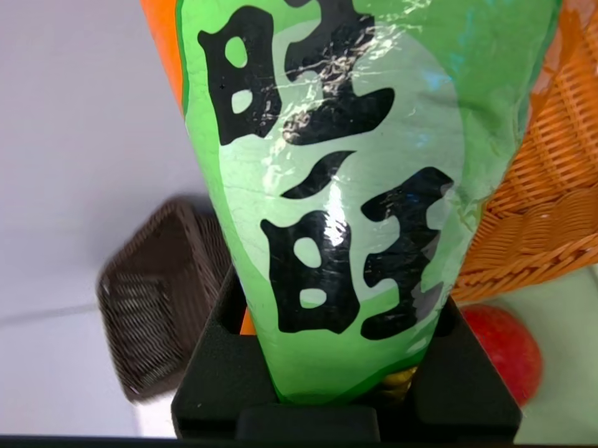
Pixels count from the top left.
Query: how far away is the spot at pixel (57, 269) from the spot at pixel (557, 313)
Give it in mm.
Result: Around 575 millimetres
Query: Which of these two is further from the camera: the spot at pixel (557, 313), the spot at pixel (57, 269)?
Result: The spot at pixel (57, 269)
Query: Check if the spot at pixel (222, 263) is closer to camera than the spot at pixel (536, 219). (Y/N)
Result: N
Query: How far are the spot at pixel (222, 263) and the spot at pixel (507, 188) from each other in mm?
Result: Around 283 millimetres
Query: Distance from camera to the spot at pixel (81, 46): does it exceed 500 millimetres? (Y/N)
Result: N
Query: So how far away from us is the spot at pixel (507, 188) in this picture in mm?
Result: Around 289 millimetres
